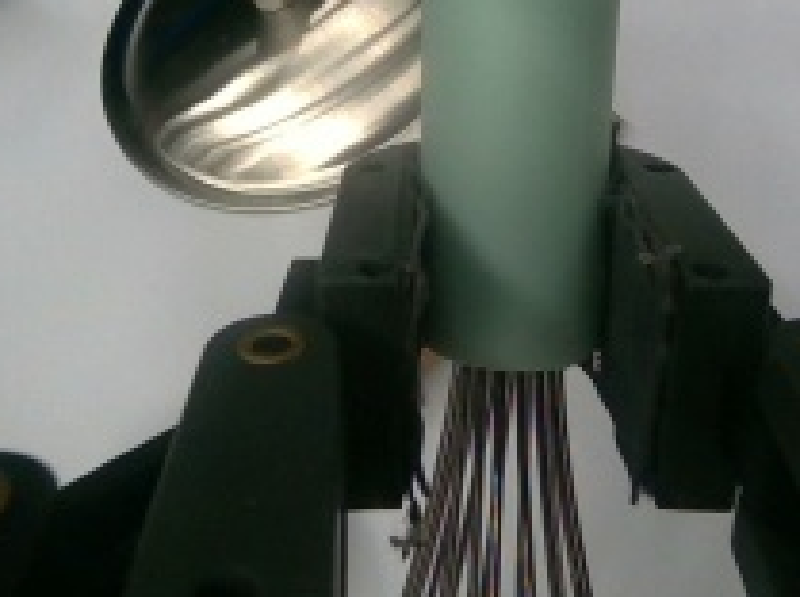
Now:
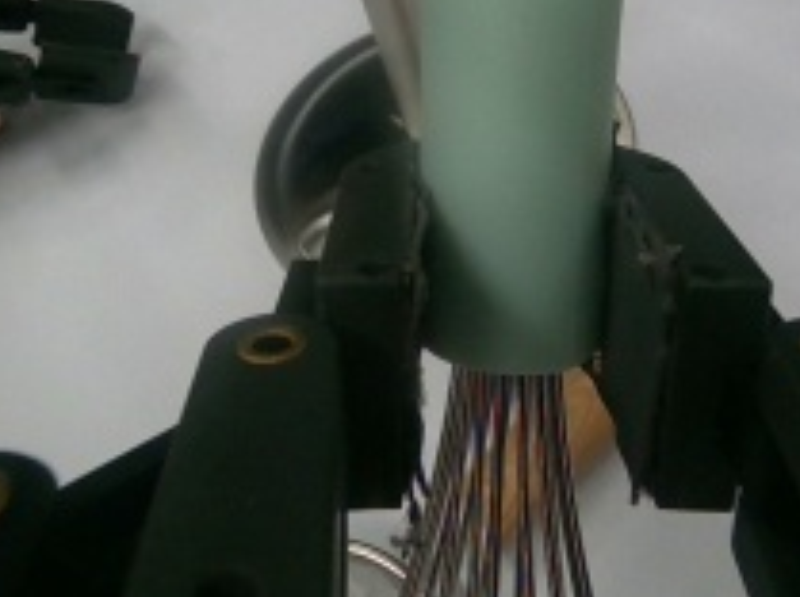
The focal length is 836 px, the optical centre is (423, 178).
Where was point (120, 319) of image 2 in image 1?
out of view
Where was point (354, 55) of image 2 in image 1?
out of view
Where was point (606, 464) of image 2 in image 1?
hidden
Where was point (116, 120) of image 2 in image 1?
out of view
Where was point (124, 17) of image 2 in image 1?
out of view
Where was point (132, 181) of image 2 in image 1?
out of view
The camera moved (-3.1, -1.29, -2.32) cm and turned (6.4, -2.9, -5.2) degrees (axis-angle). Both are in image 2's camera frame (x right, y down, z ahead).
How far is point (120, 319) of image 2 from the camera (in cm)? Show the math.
Match in image 1: out of view, so can't triangulate
Estimated depth ≈ 31.1 cm
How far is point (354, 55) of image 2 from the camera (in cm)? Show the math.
Match in image 1: out of view, so can't triangulate
Estimated depth ≈ 36.1 cm
